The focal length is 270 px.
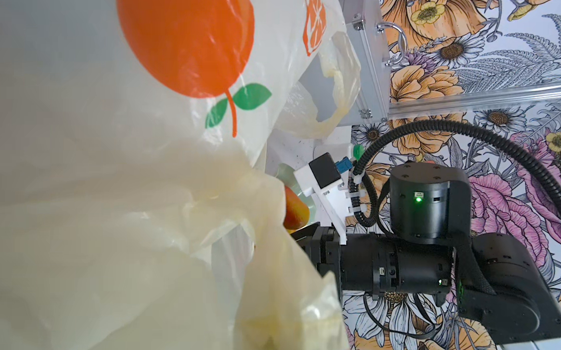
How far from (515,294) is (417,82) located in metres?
0.699

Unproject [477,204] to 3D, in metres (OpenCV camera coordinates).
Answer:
(0.555, 0.078, 0.728)

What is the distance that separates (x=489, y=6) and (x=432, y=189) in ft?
1.804

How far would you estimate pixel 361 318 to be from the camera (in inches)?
31.30

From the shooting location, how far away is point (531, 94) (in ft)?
2.342

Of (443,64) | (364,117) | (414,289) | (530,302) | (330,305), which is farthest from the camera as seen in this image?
(443,64)

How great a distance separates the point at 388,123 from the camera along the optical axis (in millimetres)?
919

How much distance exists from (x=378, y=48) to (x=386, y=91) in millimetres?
97

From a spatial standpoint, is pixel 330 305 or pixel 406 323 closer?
pixel 330 305

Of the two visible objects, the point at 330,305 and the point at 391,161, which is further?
the point at 391,161

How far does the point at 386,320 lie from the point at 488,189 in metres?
0.449

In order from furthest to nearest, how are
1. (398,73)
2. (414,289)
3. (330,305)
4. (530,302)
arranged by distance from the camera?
(398,73), (414,289), (530,302), (330,305)

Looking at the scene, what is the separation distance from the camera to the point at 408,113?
88.1cm

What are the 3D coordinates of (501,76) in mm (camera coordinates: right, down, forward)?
(613, -257, 698)

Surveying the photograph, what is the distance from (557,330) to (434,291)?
91 mm

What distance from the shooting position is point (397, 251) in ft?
0.873

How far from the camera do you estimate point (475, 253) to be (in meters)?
0.251

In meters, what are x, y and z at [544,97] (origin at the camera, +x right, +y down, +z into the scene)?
(0.742, -0.203, 0.705)

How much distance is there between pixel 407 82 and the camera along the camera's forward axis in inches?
30.87

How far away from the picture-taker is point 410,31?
2.009 feet

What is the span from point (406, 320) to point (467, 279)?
0.613 meters

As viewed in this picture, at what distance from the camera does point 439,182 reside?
225 millimetres

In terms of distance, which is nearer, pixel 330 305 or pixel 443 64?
pixel 330 305
